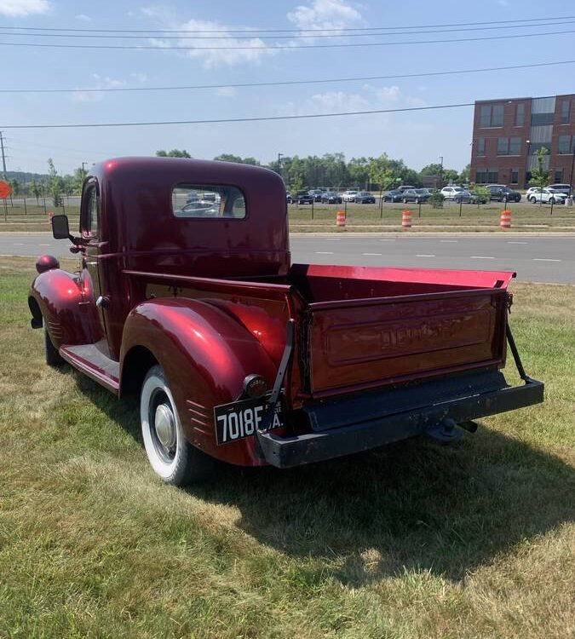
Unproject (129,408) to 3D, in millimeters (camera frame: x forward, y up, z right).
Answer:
(4559, -704, -1254)

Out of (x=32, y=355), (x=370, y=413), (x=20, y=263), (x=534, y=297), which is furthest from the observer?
(x=20, y=263)

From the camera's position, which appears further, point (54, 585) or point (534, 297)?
point (534, 297)

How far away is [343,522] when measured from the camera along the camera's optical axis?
2.95 metres

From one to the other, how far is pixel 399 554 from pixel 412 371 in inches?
35.9

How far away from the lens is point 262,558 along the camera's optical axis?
2637mm

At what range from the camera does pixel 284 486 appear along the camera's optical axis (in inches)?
132

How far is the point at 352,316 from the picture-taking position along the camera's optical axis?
8.99 ft

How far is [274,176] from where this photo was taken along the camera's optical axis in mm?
4969

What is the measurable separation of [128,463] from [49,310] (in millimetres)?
1999

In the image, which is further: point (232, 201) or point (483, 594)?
point (232, 201)

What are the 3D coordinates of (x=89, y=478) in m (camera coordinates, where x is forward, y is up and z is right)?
(3.39, -0.94, -1.16)

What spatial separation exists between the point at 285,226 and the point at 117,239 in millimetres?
1494

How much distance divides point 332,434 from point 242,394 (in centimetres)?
45

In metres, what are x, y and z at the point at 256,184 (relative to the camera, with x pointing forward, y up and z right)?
(4.81, 1.13, -0.26)

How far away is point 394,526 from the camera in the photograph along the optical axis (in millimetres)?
2926

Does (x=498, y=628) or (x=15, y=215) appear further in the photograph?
(x=15, y=215)

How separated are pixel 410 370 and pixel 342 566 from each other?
103 cm

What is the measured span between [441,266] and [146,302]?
1031 cm

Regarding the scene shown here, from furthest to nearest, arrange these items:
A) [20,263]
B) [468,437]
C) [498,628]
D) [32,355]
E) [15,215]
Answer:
[15,215] > [20,263] > [32,355] > [468,437] > [498,628]

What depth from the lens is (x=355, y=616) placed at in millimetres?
2283

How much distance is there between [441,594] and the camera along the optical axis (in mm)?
2395

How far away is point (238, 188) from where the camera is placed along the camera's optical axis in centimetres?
475
